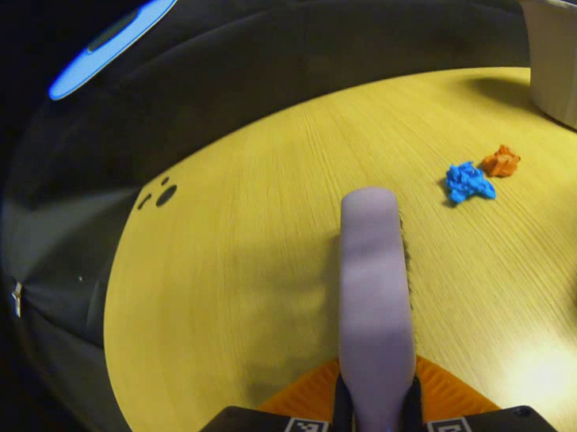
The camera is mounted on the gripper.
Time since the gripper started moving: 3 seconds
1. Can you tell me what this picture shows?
A gripper holds a pale purple object over a wood-grain table, with two small crumpled scraps, one blue and one orange, and part of a pale container nearby.
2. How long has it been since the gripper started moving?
3 seconds
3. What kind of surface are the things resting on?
They are on a yellowish tabletop with a wood-grain look.
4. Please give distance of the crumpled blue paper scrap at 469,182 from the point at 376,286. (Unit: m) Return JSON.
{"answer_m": 0.132}
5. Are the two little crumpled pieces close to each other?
Yes, they are right beside each other.
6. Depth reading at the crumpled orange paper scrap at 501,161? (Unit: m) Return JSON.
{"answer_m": 0.154}
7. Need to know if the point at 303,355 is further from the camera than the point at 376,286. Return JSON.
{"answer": true}
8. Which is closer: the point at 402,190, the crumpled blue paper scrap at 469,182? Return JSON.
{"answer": "crumpled blue paper scrap at 469,182"}
